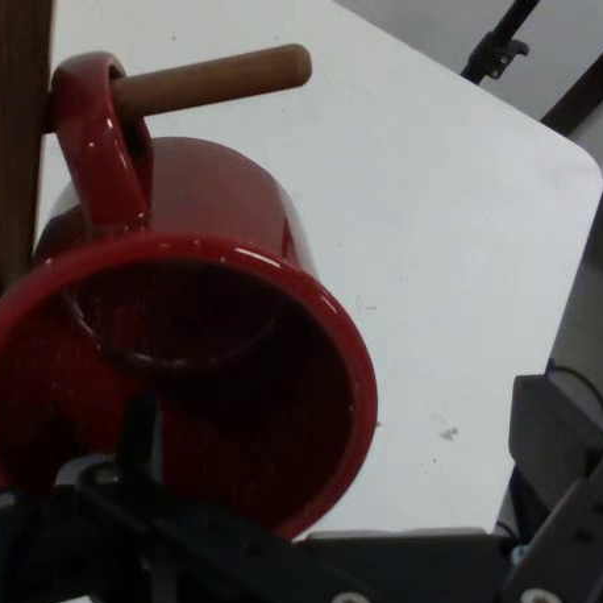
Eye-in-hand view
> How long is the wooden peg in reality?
Around 4.3 cm long.
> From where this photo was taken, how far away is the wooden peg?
Maybe 17.1 cm.
